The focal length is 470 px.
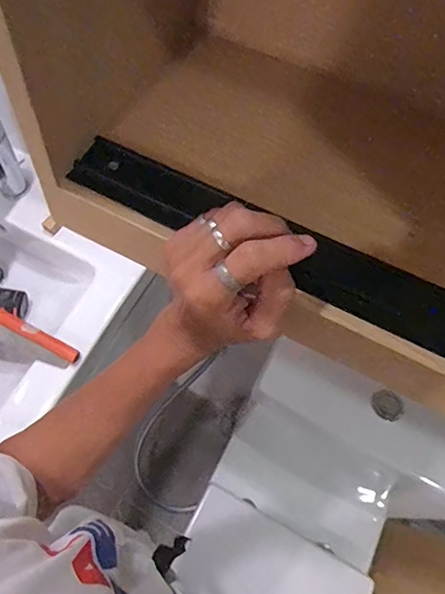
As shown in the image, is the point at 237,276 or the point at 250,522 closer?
the point at 237,276

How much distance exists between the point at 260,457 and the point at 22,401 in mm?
546

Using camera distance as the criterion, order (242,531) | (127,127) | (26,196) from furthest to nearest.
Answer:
(242,531), (26,196), (127,127)

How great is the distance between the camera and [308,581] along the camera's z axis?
93.8 centimetres

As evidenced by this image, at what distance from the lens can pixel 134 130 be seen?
380mm

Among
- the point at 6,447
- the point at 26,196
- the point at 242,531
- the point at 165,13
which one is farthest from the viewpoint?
the point at 242,531

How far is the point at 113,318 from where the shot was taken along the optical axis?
27.55 inches

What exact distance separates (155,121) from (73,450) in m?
0.288

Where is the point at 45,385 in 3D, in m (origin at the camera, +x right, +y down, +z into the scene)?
(-0.252, 0.126, 0.651)

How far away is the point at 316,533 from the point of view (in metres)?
1.029

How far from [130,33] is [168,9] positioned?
0.033m

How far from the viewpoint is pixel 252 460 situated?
1.017 meters

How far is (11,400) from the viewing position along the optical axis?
0.649 metres

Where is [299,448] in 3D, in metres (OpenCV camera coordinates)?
(0.155, 0.314, 1.008)

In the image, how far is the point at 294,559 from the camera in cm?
95.8

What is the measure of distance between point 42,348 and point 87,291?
118 millimetres

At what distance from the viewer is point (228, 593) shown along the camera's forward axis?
93.8cm

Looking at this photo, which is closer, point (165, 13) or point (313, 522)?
point (165, 13)

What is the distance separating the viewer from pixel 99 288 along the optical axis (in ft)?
2.355

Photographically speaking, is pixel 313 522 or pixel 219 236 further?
pixel 313 522

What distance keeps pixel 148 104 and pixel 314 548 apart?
915 millimetres

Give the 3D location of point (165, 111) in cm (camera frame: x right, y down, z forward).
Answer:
(-4.8, -15.2, 38.4)

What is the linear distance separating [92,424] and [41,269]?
1.644 ft
